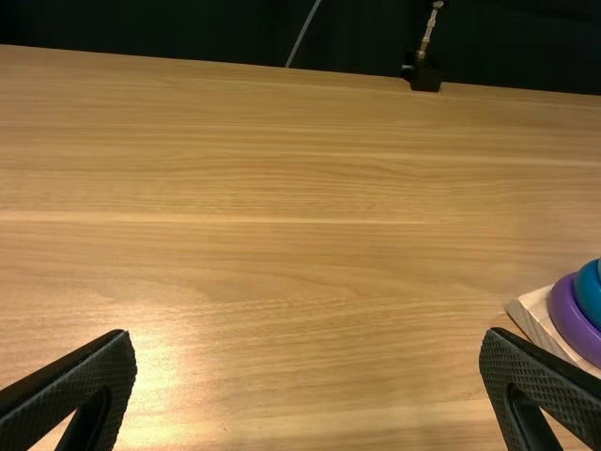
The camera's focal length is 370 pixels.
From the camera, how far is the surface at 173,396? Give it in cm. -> ~19.9 cm
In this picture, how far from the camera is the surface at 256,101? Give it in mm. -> ~475 mm
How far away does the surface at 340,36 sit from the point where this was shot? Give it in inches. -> ~25.3 in
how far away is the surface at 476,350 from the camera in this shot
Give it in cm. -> ~24.3 cm
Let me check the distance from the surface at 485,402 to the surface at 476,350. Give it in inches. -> ~1.4 in
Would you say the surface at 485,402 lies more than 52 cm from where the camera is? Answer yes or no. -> no
